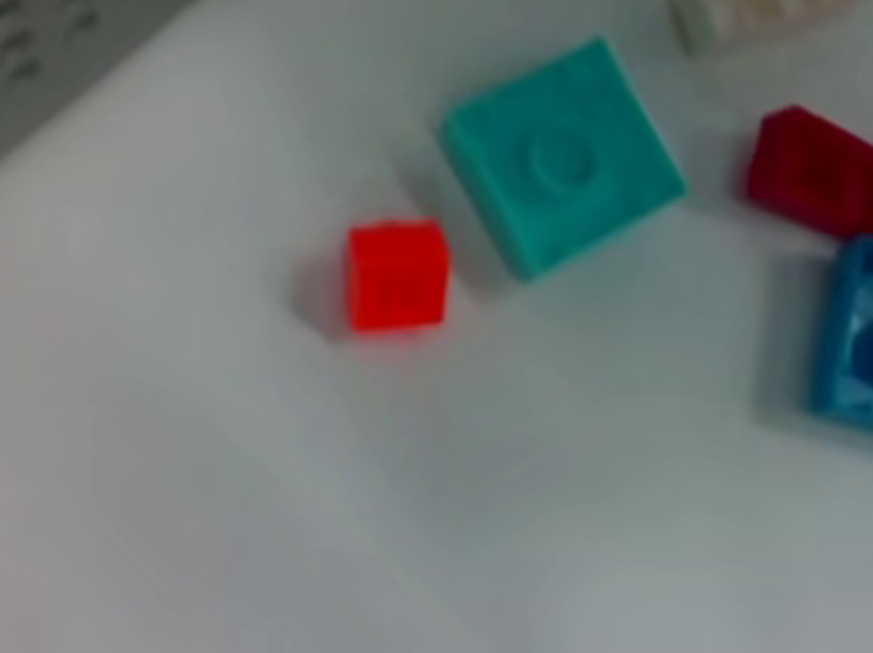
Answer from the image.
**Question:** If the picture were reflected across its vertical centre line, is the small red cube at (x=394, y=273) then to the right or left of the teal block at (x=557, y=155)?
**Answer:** Right.

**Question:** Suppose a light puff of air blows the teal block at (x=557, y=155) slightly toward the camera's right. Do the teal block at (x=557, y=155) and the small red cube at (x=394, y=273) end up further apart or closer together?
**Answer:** Further apart.

